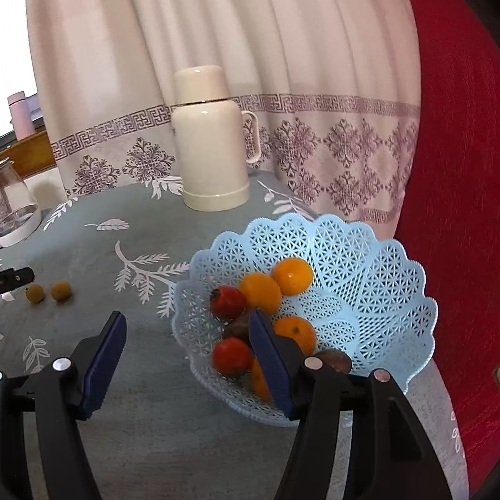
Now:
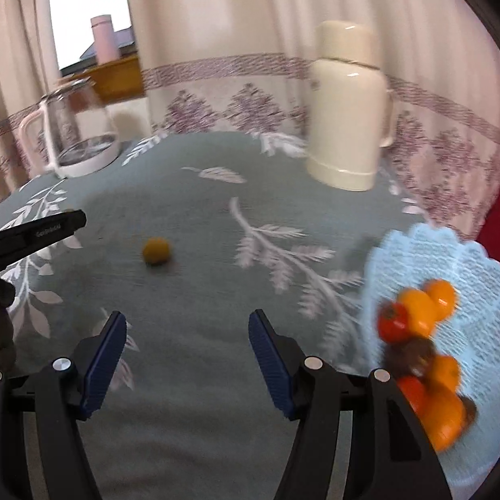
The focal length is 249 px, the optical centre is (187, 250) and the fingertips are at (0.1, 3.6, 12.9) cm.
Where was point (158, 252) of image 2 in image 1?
[61, 291]
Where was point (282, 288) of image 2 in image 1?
[146, 299]
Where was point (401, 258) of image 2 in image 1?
[240, 252]
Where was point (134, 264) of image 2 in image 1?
[48, 303]
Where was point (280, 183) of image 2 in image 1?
[157, 220]
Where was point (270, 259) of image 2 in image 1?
[139, 280]
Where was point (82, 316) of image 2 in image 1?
[16, 344]
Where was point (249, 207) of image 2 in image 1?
[128, 246]
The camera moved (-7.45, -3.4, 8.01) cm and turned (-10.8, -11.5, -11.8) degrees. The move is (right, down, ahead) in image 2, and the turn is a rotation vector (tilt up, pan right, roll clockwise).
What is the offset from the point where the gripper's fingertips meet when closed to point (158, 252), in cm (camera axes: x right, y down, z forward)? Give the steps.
Match in image 1: (61, 291)
Lens distortion: too large to triangulate
Depth ≈ 23.1 cm
Right of the camera = (x - centre x) * depth / focal length = (158 - 187) * 23.1 / 249 = -2.7 cm
Down from the camera = (y - centre y) * depth / focal length = (252 - 250) * 23.1 / 249 = 0.2 cm
From the fingertips = (right, down, depth) - fingertips = (-2.7, 0.2, 23.1) - (0.1, 3.6, 12.9) = (-2.8, -3.4, 10.2) cm
Between the fingers? no
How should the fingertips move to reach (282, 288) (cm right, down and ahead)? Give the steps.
Match in image 1: (146, 299)
Lens distortion: too large to triangulate
Depth ≈ 19.4 cm
Right of the camera ≈ 7.8 cm
Down from the camera ≈ 3.2 cm
From the fingertips = (right, down, depth) - fingertips = (7.8, 3.2, 19.4) - (0.1, 3.6, 12.9) = (7.7, -0.4, 6.5) cm
Between the fingers? no
